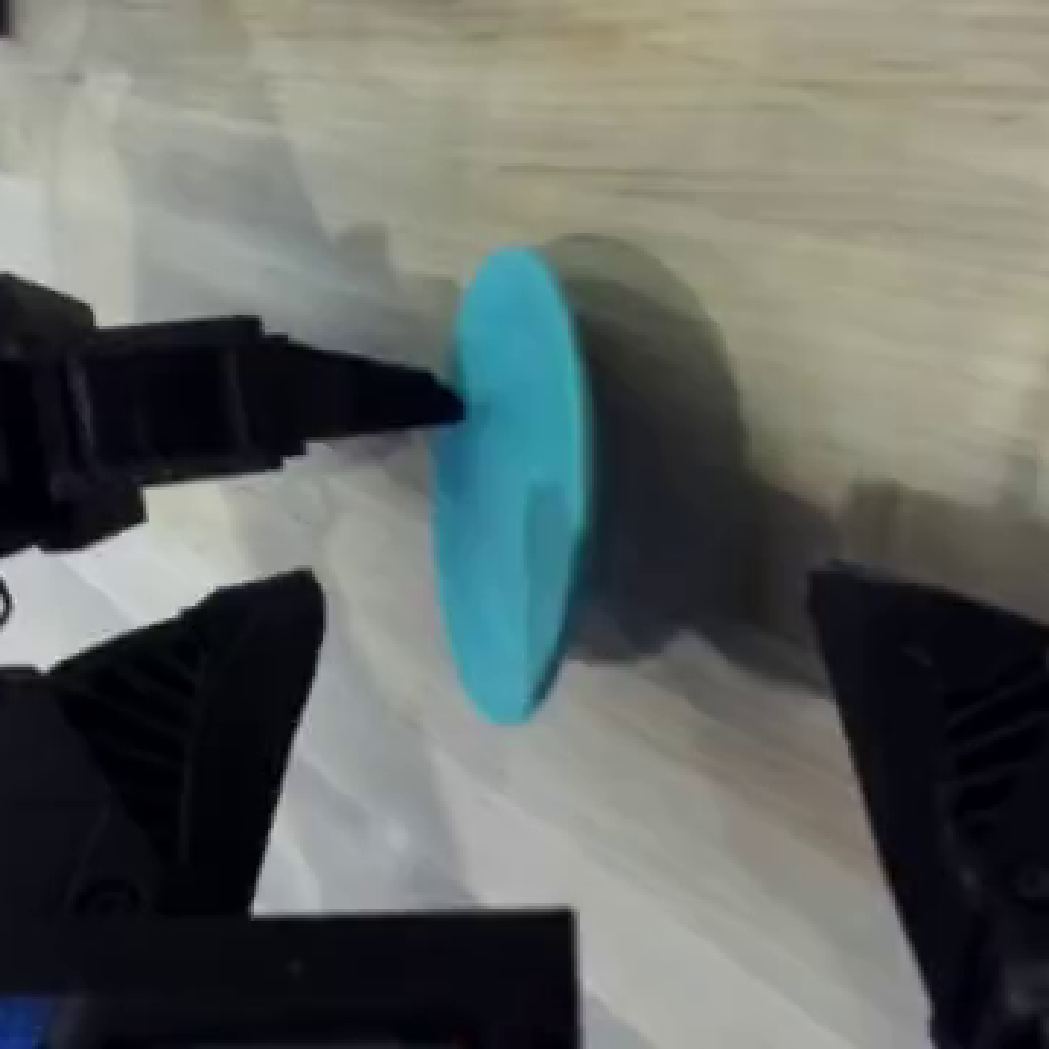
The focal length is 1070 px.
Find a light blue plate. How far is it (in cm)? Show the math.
Pixel: (517, 453)
Opposite edges: (514, 249), (514, 721)
Size in pixels = 721 − 249 = 472 px
Real size ≈ 11.2 cm
Distance = focal length × real size / size in pixels = 1070 × 11.2 / 472 = 25.4 cm
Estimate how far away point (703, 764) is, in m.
0.271
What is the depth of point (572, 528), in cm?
21.9
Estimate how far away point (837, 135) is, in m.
0.216
